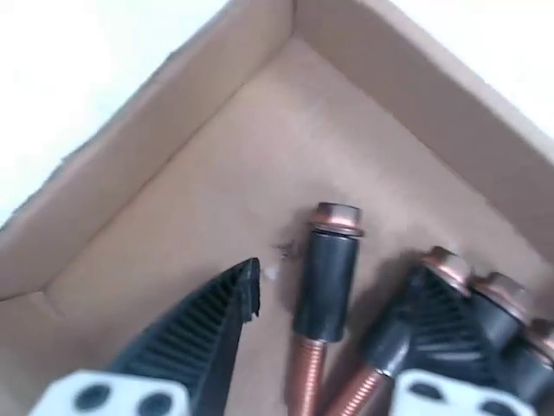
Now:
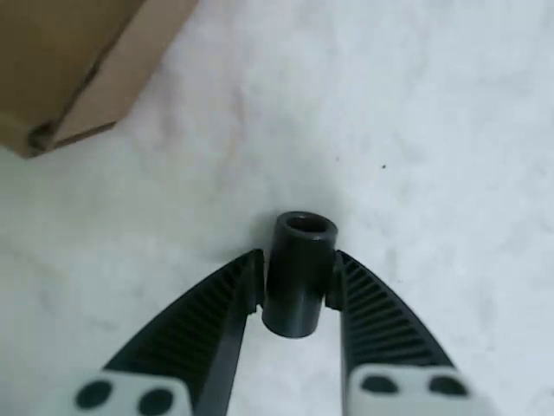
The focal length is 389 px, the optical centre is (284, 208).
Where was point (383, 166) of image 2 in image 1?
out of view
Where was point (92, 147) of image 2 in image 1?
out of view
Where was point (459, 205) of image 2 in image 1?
out of view
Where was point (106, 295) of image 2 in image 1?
out of view
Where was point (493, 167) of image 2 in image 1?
out of view
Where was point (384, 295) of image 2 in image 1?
on the gripper
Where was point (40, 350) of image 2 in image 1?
out of view
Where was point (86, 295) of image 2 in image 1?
out of view
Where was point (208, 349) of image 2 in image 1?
on the gripper
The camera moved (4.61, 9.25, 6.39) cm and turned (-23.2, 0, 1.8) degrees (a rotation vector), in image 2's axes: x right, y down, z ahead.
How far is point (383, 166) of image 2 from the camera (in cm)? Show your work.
Same point in image 1: out of view, so can't triangulate
Depth by eye ≈ 12.1 cm
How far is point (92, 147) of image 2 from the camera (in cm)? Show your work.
Same point in image 1: out of view, so can't triangulate
Depth by eye ≈ 12.0 cm
